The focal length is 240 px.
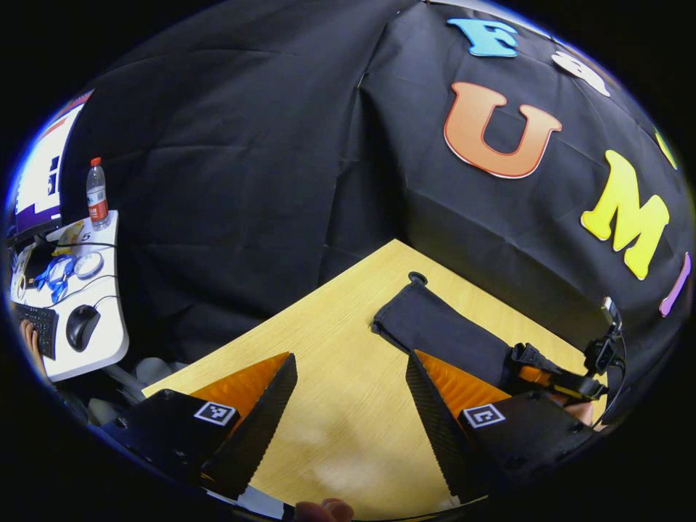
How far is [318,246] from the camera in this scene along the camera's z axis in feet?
2.752

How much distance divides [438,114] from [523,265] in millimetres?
542

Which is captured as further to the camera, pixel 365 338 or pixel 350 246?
pixel 350 246

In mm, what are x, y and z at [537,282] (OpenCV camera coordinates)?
(539, 68, 499)

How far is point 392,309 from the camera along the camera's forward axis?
43.3cm

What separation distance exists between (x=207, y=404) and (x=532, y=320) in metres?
0.813

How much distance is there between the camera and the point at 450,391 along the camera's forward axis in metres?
0.090

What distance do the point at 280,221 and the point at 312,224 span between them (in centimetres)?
11.2

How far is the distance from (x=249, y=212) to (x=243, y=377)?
2.070 feet

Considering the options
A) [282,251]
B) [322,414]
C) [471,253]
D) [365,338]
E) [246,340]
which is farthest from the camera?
[282,251]

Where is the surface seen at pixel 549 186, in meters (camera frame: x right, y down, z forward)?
(0.511, -0.221, 0.397)

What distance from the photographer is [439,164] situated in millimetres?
559

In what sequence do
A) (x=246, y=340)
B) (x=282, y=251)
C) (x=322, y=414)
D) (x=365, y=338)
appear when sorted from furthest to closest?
(x=282, y=251) → (x=365, y=338) → (x=246, y=340) → (x=322, y=414)

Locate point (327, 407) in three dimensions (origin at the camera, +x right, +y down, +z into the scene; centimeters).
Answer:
(-3.0, 22.1, 25.2)

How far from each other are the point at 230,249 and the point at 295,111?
514 millimetres

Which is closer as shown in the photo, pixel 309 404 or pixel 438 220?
pixel 309 404

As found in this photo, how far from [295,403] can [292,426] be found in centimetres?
3.9

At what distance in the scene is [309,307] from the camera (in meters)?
0.399

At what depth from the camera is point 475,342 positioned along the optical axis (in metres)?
0.410

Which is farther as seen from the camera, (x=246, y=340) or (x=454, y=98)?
(x=454, y=98)

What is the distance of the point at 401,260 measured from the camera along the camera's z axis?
0.633 metres

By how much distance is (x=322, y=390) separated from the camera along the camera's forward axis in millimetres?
273

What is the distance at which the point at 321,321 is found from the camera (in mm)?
380
